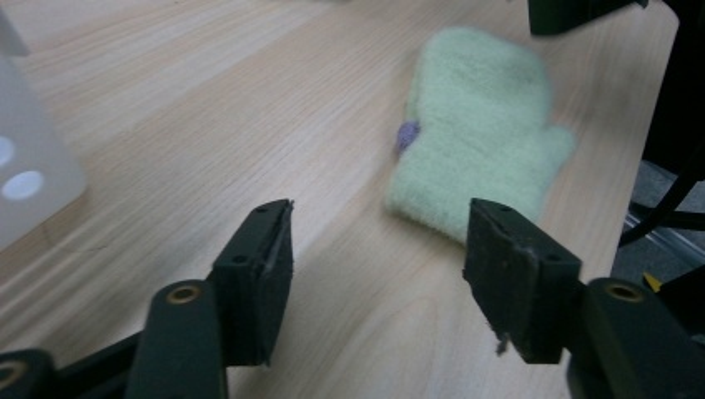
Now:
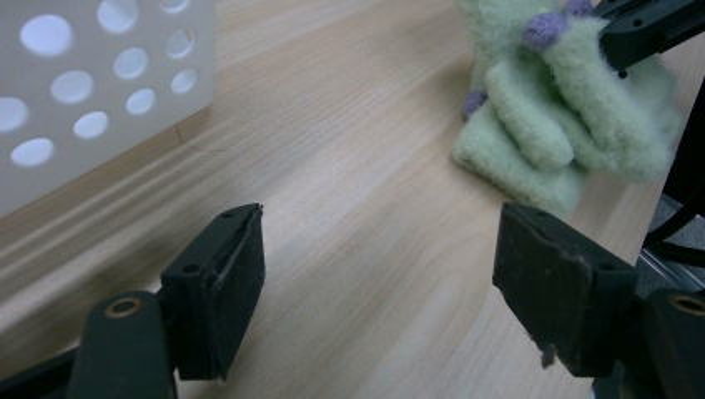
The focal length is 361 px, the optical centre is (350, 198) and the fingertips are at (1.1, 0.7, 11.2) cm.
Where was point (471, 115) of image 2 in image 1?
[403, 151]
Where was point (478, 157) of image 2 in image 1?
[407, 208]
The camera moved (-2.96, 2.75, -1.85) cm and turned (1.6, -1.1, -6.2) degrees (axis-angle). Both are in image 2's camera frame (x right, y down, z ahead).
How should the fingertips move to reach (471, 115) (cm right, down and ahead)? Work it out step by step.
Same point in image 1: (403, 151)
Lens distortion: small
Corrected for the turn = (403, 151) rotated by (-1.6, 1.1, 6.2) degrees = (414, 167)
Parallax in x = 414 − 471 = -57 px
Pixels from centre = 414 − 350 = 64 px
Depth = (focal length × move right − pixels from centre × move ahead) / parallax = (361 × (-2.96) − 64 × (-1.85)) / (-57) = (-1068.56 − (-118.4)) / (-57) = -950.16 / (-57) = 16.7 cm
Right of the camera = (x − centre x) × depth / focal length = (471 − 350) × 16.7 / 361 = 5.6 cm
Down from the camera = (y − centre y) × depth / focal length = (115 − 198) × 16.7 / 361 = -3.8 cm
From the fingertips = (right, down, depth) − fingertips = (5.6, -3.8, 16.7) − (1.1, 0.7, 11.2) = (4.5, -4.5, 5.5) cm
Would the fingertips close on that exact spot? no
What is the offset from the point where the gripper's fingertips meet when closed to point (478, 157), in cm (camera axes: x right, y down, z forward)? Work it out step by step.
Same point in image 1: (407, 208)
Lens distortion: small
Corrected for the turn = (407, 208) rotated by (-1.6, 1.1, 6.2) degrees = (412, 225)
Parallax in y = 225 − 157 = 68 px
Pixels from centre = 225 − 198 = 27 px
Depth = (focal length × move down − pixels from centre × move ahead) / parallax = (361 × 2.75 − 27 × (-1.85)) / 68 = (992.75 − (-49.95)) / 68 = 1042.7 / 68 = 15.3 cm
Right of the camera = (x − centre x) × depth / focal length = (478 − 350) × 15.3 / 361 = 5.4 cm
Down from the camera = (y − centre y) × depth / focal length = (157 − 198) × 15.3 / 361 = -1.7 cm
From the fingertips = (right, down, depth) − fingertips = (5.4, -1.7, 15.3) − (1.1, 0.7, 11.2) = (4.3, -2.4, 4.1) cm
Would the fingertips close on that exact spot? no
